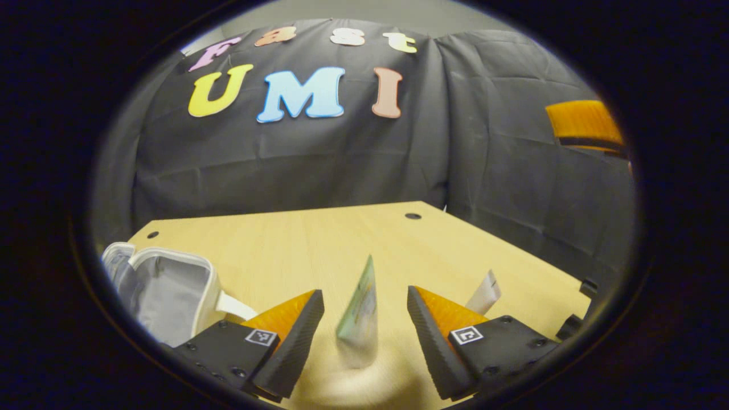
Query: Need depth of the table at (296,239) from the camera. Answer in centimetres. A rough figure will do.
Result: 43 centimetres
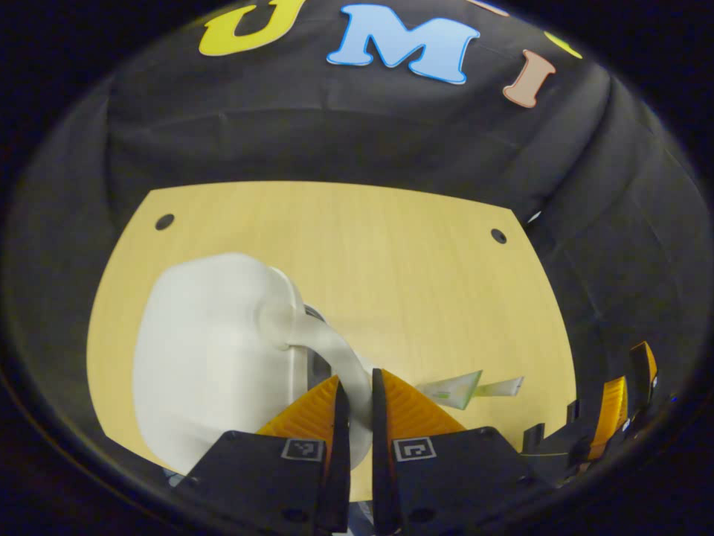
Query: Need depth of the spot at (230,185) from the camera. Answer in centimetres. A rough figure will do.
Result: 58 centimetres
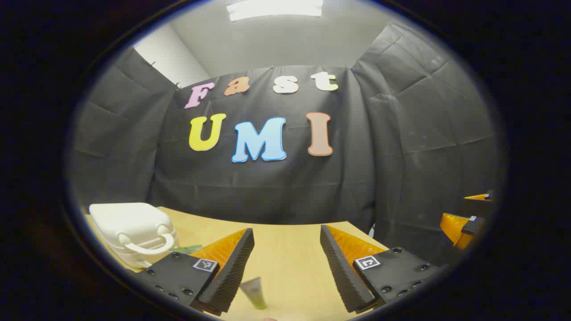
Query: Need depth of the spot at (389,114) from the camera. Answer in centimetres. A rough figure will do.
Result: 70 centimetres
